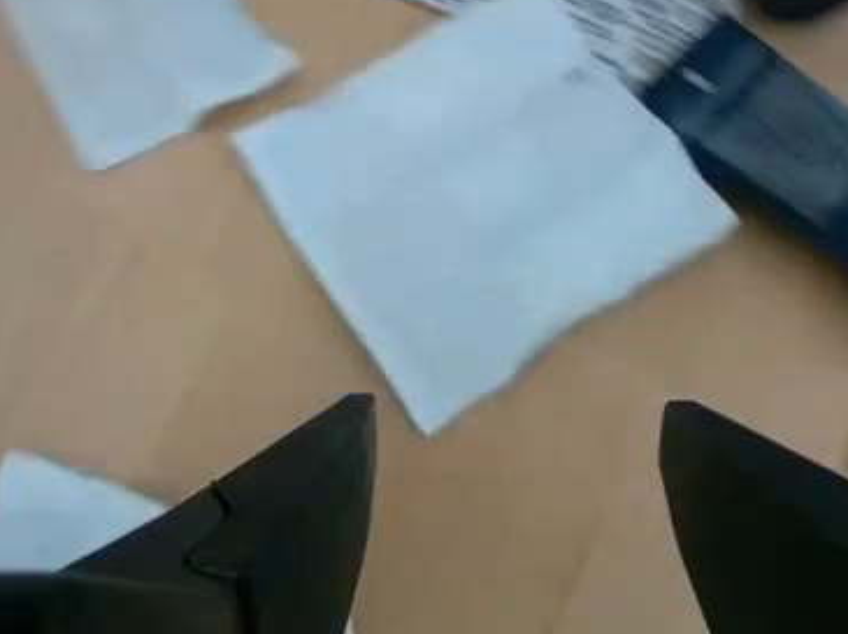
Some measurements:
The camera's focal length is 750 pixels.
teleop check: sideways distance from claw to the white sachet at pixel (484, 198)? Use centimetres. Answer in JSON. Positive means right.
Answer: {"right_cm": -0.2}
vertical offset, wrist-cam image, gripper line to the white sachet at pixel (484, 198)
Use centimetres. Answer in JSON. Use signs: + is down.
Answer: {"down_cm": -1.7}
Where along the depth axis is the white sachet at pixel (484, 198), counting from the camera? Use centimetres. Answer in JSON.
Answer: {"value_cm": 17.7}
